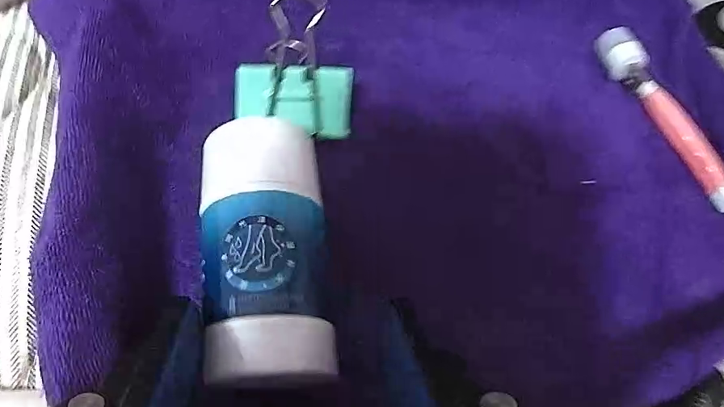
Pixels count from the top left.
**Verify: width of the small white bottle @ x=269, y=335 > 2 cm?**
yes

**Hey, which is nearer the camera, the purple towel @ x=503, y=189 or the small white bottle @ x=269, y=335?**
The small white bottle is closest.

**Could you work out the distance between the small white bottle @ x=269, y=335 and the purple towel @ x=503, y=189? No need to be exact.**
I'd say 12 cm.

